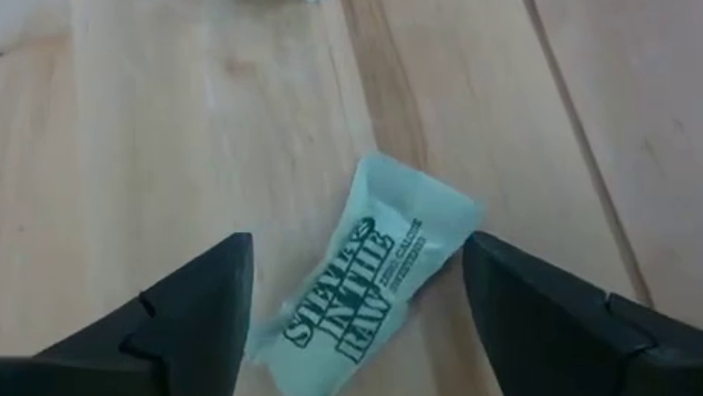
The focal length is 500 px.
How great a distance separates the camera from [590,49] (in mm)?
113

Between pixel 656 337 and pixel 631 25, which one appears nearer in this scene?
pixel 656 337

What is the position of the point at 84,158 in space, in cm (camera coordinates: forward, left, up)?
(14.2, 7.8, 1.2)

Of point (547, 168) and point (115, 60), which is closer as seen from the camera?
point (547, 168)

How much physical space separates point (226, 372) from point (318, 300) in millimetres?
29

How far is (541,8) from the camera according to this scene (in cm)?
11.8

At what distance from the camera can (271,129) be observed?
0.129 m

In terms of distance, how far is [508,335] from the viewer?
0.298ft

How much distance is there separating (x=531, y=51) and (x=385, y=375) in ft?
0.264

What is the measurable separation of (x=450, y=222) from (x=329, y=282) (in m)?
0.029

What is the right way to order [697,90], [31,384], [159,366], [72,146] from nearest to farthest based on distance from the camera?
1. [31,384]
2. [159,366]
3. [697,90]
4. [72,146]

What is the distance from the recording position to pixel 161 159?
13.5cm

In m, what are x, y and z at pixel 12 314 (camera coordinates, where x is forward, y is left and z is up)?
(0.137, 0.096, -0.033)

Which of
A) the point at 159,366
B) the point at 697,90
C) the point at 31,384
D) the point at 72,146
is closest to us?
the point at 31,384

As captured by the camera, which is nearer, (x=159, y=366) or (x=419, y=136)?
(x=159, y=366)

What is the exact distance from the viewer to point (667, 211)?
0.341 ft

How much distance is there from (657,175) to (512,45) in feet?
0.137

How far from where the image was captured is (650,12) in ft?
0.367

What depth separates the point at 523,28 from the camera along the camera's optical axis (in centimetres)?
11.8

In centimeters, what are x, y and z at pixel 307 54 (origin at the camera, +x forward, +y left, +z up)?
(13.0, 1.2, 3.8)

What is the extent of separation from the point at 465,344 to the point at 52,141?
0.426ft

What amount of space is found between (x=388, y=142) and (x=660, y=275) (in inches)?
2.45

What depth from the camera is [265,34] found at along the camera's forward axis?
13.5 cm
